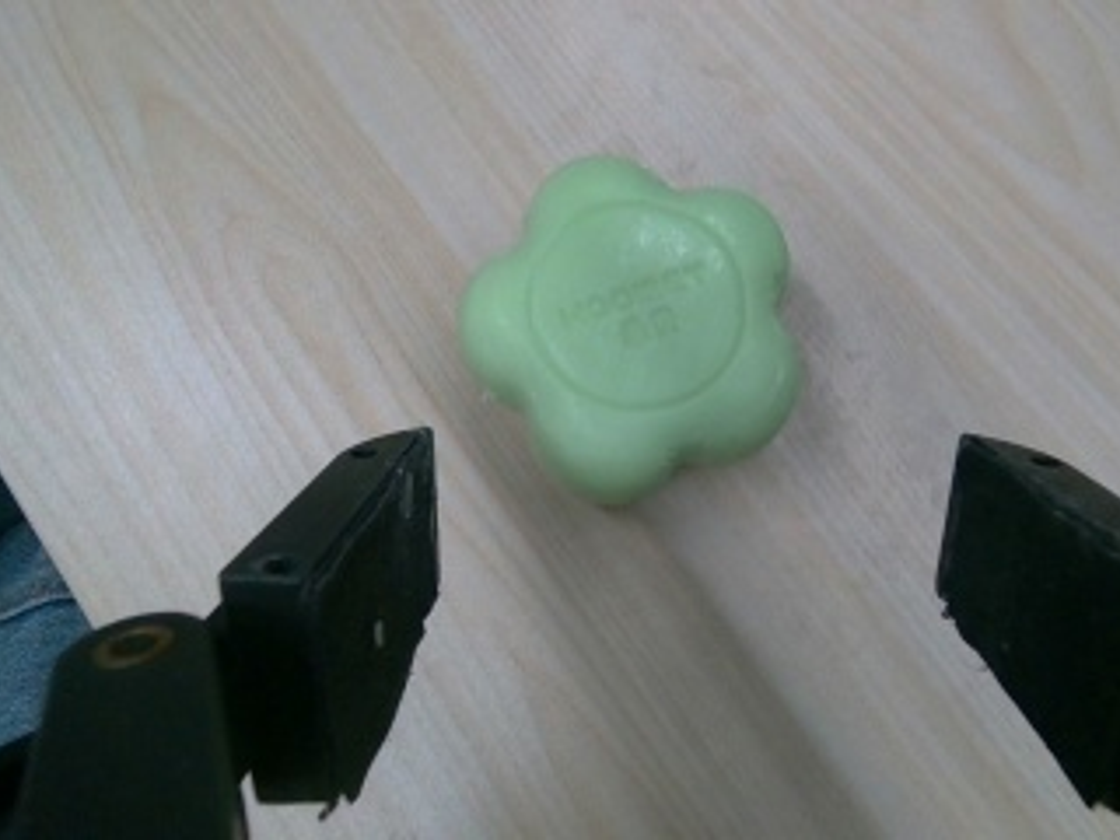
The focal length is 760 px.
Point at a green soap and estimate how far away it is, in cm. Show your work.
Pixel: (624, 334)
Edges: (530, 212), (760, 442)
Size in pixels = √((760 − 530)² + (442 − 212)²) = 325 px
Physical size ≈ 6.0 cm
Distance = focal length × physical size ÷ size in pixels = 760 × 6.0 ÷ 325 = 14.0 cm
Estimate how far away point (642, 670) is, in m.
0.159
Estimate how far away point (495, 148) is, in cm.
17.8
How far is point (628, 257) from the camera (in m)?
0.136
